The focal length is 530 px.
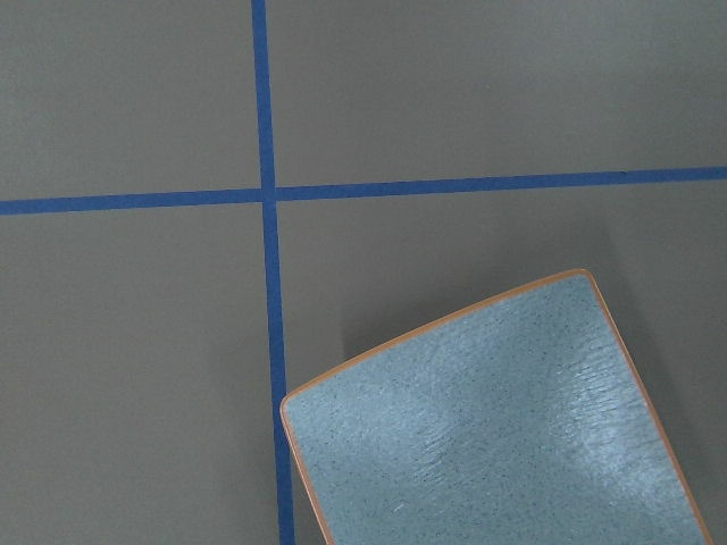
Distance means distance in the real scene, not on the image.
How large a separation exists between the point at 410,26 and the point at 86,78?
24.1 centimetres

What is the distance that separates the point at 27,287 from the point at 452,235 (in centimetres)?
29.9

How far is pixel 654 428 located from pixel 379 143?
264mm

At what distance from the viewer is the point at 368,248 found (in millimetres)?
381

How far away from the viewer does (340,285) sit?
37.7 cm

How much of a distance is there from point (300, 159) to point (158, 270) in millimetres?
128

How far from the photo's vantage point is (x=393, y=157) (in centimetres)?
39.0

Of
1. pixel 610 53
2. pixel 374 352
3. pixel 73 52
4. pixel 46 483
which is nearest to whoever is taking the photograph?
pixel 374 352

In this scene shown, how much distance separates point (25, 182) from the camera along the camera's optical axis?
367 mm

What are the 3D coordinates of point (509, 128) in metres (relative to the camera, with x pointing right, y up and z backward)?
(0.111, 0.111, -0.400)

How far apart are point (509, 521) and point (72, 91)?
0.41 metres

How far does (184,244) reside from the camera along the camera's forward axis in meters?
0.37

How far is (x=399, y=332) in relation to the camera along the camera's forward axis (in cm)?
37.8

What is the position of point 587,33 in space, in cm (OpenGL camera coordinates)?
(17.6, 19.0, -41.3)

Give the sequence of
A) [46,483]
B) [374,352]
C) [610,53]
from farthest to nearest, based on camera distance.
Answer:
[610,53], [46,483], [374,352]

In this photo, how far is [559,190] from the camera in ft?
1.31

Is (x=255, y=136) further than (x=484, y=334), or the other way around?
(x=255, y=136)

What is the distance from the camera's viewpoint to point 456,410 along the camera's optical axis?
1.065 ft

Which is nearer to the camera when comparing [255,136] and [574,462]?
[574,462]

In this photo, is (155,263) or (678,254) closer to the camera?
(155,263)

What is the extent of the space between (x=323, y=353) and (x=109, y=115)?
0.23 meters

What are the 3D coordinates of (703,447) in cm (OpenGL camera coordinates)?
(25.1, -12.8, -38.8)

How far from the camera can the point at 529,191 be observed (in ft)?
1.30
